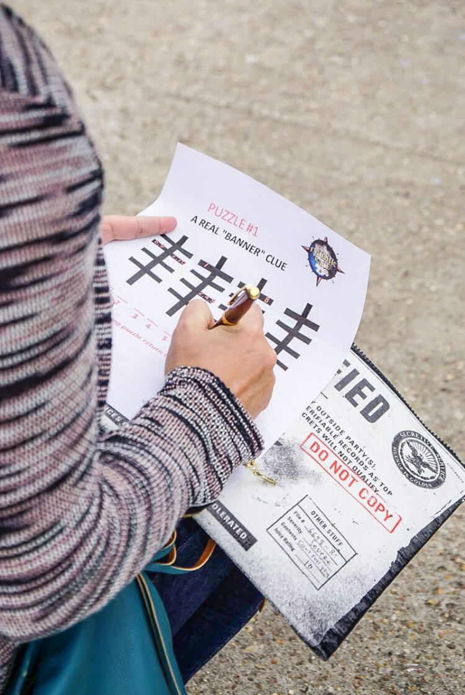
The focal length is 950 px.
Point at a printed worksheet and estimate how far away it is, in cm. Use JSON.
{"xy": [217, 269], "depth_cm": 82.8}
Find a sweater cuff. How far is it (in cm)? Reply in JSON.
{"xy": [211, 427], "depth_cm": 65.8}
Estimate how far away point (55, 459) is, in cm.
55.5
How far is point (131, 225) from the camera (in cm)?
81.8
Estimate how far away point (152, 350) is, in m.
0.781
